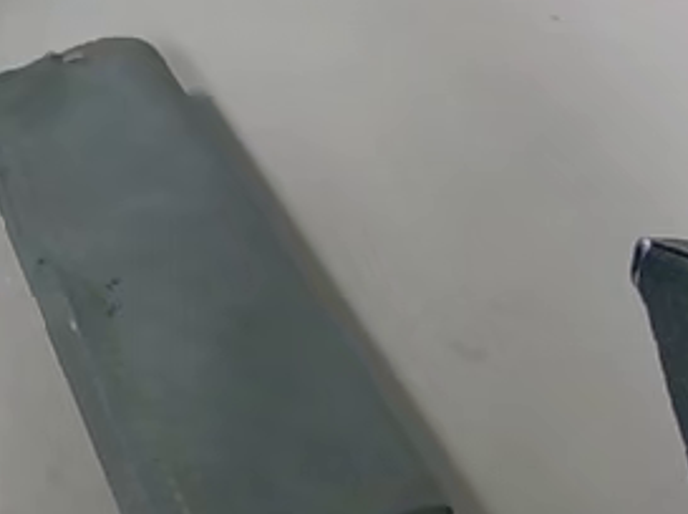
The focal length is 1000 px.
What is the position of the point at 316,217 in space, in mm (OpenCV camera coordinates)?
(-8, -11, 264)

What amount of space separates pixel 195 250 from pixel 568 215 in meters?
0.10

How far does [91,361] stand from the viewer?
0.678ft

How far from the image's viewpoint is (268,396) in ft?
0.67

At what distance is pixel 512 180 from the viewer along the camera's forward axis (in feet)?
0.88

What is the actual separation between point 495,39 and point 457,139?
4.2 cm

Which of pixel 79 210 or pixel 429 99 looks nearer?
pixel 79 210

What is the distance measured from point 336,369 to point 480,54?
0.13 metres

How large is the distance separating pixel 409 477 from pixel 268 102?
0.13 m

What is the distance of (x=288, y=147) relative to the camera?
0.28 m

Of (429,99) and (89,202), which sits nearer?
(89,202)

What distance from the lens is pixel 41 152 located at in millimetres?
240

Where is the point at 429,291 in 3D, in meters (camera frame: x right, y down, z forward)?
(0.020, 0.008, 0.251)

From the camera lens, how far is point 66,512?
223mm

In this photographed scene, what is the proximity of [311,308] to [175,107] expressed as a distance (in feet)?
0.24

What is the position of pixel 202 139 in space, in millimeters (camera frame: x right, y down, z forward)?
(-36, -30, 249)

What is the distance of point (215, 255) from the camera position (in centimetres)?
22.5

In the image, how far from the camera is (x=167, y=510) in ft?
0.62

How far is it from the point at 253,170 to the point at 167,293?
2.56 inches

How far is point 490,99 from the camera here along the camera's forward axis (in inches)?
11.22
